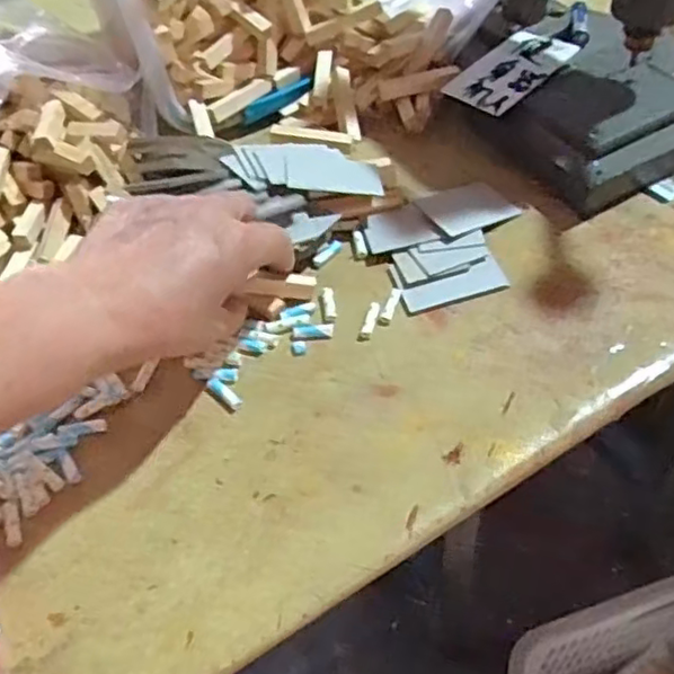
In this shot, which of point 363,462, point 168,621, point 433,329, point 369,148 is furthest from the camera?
point 369,148

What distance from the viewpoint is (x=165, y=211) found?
34.1 cm

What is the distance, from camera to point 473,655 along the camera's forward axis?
1.081 m

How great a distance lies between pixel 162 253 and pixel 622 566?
3.096 ft

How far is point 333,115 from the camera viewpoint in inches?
20.95

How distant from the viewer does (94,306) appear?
0.966ft

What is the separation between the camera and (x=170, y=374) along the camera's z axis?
40.1cm

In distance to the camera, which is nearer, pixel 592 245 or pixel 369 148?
pixel 592 245

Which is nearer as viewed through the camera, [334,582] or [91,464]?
[334,582]

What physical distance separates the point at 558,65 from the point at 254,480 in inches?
13.85

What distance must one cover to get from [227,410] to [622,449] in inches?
31.53

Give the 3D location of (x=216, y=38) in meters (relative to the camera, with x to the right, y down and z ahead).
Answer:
(-0.088, -0.219, 0.526)

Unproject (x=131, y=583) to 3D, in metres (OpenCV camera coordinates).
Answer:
(-0.094, 0.112, 0.326)

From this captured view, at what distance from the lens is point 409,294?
0.421 m

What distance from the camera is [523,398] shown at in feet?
1.218

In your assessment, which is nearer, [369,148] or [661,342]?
[661,342]

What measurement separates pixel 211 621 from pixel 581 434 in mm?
198

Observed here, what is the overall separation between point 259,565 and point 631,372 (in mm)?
214

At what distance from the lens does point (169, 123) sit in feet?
1.678

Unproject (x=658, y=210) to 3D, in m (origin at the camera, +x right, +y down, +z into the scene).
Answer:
(0.203, -0.080, 0.451)

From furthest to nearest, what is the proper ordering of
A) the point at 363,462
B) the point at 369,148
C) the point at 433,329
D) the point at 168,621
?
the point at 369,148 > the point at 433,329 > the point at 363,462 > the point at 168,621

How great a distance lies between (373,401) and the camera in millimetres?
381

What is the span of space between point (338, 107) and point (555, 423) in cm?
29.1
